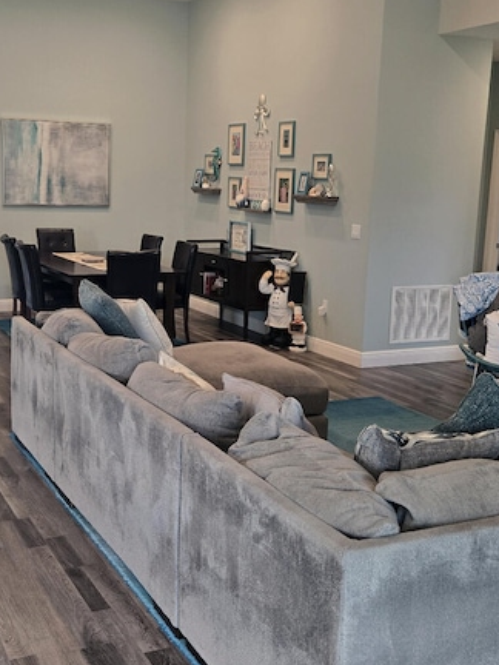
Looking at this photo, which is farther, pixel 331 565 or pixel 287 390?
pixel 287 390

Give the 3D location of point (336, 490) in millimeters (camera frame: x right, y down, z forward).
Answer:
(210, 383, 2082)

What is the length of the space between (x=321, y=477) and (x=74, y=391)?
1652 mm

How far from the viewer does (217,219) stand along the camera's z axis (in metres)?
9.17

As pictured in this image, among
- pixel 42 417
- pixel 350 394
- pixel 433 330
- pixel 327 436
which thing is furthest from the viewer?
pixel 433 330

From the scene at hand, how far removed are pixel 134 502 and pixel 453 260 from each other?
494 centimetres

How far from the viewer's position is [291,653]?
80.9 inches

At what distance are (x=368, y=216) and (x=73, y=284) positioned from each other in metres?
2.56

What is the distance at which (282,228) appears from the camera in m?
7.96

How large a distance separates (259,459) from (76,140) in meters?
7.54

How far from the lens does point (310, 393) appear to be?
14.8ft

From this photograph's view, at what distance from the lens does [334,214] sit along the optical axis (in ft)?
23.7

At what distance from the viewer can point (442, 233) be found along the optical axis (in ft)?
23.5

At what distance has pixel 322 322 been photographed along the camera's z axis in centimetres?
749

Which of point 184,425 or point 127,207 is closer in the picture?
point 184,425

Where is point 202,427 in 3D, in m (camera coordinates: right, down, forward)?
(-0.15, 0.30, 2.69)

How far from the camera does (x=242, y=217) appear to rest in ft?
28.5

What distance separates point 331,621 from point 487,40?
6157 millimetres

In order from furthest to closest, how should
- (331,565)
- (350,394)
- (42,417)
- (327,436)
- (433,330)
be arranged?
(433,330)
(350,394)
(327,436)
(42,417)
(331,565)

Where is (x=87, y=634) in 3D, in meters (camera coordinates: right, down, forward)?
(-0.54, 1.01, 2.82)

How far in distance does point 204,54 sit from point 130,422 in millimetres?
7152

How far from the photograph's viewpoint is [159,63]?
31.3ft

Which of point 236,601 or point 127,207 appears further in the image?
point 127,207
